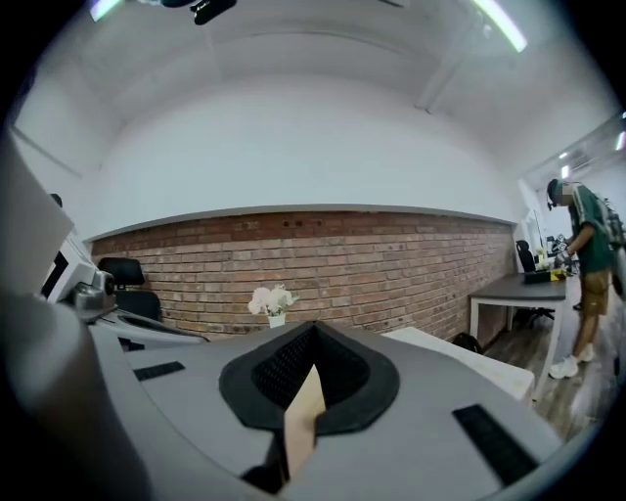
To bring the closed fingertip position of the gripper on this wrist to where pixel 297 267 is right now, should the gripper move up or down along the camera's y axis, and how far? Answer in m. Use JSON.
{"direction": "down", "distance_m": 0.051}

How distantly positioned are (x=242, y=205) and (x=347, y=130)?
0.90 metres

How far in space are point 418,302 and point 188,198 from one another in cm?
160.5

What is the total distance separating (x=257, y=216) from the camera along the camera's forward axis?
0.86 meters

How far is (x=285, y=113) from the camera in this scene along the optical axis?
0.87 metres

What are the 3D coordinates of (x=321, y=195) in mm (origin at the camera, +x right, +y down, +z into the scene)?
(32, -292, 768)

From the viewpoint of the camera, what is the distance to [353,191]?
793mm

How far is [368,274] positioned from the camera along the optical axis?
2.815 feet

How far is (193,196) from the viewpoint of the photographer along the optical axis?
69.5 centimetres

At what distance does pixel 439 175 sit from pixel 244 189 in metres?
1.43

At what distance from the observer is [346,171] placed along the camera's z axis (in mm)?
814

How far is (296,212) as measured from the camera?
0.88 meters

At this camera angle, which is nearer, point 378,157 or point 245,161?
point 245,161

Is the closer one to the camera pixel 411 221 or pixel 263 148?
pixel 263 148

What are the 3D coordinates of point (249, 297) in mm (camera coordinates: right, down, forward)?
(-369, 274, 772)

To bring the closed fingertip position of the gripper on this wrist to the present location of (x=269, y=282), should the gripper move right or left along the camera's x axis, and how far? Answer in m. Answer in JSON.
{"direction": "left", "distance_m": 0.251}

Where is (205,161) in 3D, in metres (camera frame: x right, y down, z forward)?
(-0.704, -0.563, 0.739)

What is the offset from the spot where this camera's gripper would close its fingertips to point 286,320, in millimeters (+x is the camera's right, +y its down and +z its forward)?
(-156, 343, 662)

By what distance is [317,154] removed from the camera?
81.7 cm

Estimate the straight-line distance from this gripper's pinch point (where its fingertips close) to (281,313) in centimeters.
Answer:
39.7

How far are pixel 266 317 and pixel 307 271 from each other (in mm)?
350

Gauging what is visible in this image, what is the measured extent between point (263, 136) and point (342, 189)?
2.112ft

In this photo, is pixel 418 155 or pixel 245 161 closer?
pixel 245 161

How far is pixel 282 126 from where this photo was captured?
0.84m

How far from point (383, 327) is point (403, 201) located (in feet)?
2.61
